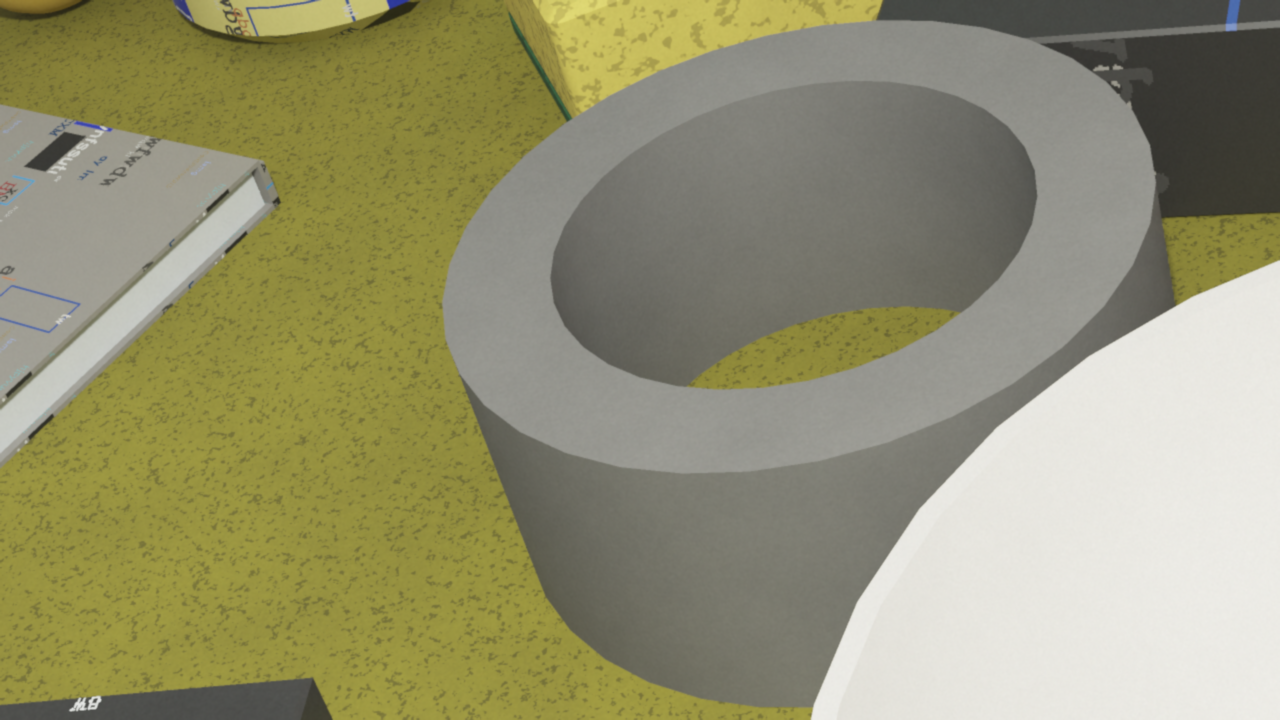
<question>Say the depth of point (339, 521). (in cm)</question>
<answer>44.5 centimetres.</answer>
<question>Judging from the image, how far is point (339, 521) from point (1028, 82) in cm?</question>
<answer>13.9 centimetres.</answer>
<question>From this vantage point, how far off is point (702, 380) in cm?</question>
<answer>45.0 centimetres.</answer>
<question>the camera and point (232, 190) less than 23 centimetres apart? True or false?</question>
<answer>False.</answer>
